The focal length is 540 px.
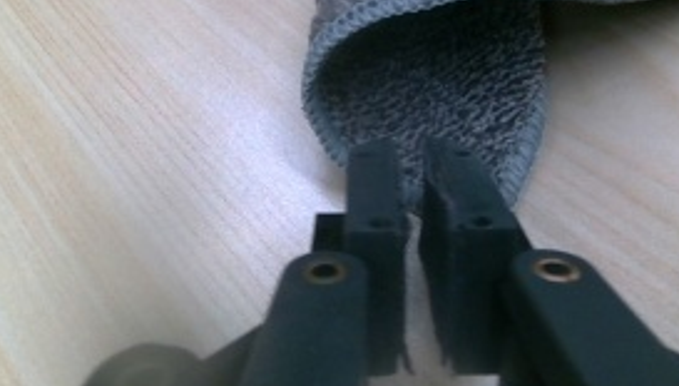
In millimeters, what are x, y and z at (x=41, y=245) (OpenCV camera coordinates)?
(-63, 11, 118)

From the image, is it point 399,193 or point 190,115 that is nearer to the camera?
point 399,193

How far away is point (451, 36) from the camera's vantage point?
0.119 meters

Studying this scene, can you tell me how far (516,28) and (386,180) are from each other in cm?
5.7

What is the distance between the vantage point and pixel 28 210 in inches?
4.79

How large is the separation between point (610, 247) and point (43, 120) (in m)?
0.133

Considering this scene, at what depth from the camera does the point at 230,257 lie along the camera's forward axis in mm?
114

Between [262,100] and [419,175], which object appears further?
[262,100]

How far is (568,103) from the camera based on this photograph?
12.6cm

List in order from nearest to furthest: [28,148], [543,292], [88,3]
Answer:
[543,292] < [28,148] < [88,3]

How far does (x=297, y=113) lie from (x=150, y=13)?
2.21 inches

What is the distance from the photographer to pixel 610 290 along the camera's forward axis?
6.4 cm

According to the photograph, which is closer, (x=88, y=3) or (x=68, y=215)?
(x=68, y=215)

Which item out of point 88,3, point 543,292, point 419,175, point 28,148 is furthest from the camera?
point 88,3

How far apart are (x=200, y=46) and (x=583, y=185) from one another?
0.332 feet

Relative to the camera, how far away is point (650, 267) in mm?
108

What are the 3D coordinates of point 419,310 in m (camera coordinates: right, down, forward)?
(0.013, 0.019, 0.092)

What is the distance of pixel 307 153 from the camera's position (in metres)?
0.120

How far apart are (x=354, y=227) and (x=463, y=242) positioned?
0.015m

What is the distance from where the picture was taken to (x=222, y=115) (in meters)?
0.131

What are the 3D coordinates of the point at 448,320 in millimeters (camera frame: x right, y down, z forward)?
(16, 18, 78)

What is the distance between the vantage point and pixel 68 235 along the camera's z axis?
11.8 centimetres
